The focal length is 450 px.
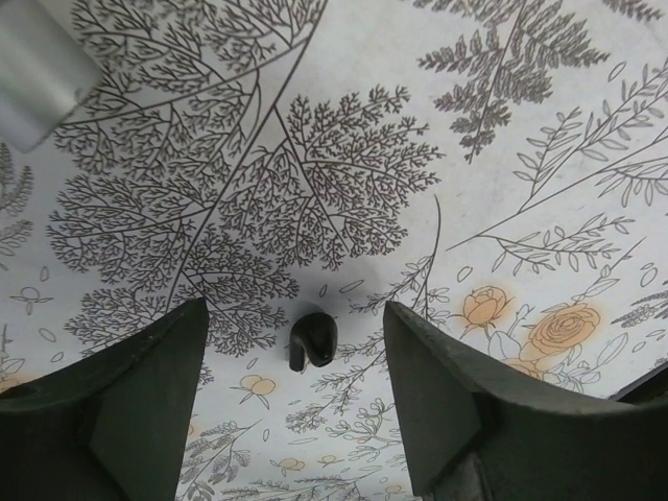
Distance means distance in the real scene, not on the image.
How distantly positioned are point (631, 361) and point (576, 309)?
52 mm

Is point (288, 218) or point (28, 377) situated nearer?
point (288, 218)

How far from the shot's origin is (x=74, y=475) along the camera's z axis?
6.2 centimetres

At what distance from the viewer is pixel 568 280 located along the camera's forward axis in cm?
16.6

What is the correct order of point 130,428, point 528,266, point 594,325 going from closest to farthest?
1. point 130,428
2. point 528,266
3. point 594,325

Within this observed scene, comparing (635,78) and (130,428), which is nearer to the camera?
(130,428)

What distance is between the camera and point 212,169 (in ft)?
0.400

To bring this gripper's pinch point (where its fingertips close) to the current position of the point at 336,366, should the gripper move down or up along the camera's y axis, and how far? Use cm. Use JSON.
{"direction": "down", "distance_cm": 2.7}

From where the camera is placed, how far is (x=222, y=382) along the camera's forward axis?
179 mm

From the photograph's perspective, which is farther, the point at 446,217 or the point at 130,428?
the point at 446,217

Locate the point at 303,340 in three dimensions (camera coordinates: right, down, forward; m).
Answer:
(-0.011, 0.032, 0.160)

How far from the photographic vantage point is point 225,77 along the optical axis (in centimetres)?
10.8

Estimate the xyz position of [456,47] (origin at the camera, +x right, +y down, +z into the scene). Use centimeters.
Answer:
(3.0, -4.9, 11.1)

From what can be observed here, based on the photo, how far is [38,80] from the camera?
82mm

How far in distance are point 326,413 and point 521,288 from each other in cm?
9.9

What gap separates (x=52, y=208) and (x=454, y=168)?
116 mm

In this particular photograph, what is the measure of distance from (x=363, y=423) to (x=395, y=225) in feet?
0.362

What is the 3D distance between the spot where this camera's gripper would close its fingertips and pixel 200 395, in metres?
0.067

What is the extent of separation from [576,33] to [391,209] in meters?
0.063

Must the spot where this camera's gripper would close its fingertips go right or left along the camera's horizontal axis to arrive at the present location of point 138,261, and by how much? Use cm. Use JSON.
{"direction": "left", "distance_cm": 4.8}

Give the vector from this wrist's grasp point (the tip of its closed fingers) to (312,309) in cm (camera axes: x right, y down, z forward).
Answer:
(0.6, 0.1, 1.1)

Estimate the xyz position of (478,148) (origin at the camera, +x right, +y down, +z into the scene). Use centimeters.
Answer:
(4.0, -2.9, 12.9)

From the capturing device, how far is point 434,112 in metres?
0.121

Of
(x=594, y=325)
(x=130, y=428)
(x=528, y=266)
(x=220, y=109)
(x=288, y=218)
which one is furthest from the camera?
(x=594, y=325)

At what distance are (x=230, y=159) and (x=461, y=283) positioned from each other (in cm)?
9.1

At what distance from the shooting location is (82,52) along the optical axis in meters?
0.092

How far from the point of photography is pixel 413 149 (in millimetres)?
127
